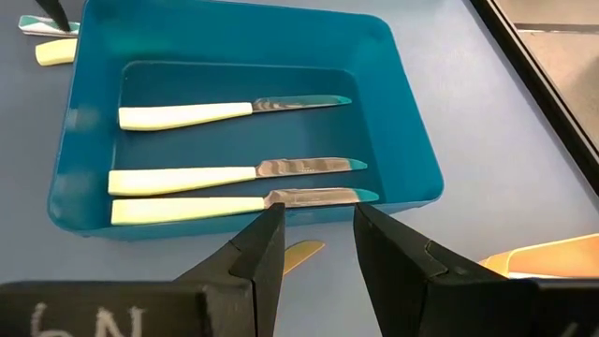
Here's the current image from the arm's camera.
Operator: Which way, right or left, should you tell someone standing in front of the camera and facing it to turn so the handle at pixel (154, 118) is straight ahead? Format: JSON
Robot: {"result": "right"}
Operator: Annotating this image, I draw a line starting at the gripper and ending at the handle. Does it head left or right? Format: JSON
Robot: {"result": "left"}
